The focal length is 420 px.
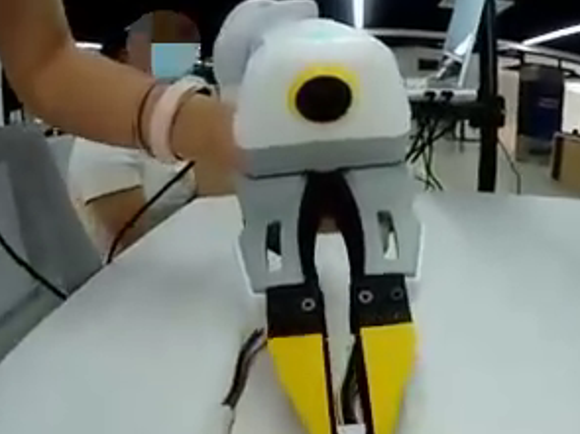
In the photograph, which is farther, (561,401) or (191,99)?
(191,99)

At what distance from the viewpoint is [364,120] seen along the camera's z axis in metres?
0.167

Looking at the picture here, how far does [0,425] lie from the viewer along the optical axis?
0.161 m

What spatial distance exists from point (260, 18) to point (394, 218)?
0.112 metres

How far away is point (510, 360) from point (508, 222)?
0.292 metres

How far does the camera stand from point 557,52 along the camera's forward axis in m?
4.996

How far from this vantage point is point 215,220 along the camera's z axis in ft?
1.636

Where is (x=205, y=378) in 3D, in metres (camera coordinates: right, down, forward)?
(-0.045, 0.079, 0.196)

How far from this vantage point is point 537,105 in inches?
188.59

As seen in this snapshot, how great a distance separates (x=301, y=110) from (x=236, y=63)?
0.152 feet

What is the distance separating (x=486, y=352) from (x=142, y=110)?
27.8 centimetres

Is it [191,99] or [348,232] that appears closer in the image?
[348,232]

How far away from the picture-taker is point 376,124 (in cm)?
16.8

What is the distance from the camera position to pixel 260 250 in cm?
17.5

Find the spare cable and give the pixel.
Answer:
[225,411]

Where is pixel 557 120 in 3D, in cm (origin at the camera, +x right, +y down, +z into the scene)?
(349.2, -151.7, 471.4)

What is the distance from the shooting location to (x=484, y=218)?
0.453 metres

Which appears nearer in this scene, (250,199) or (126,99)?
(250,199)
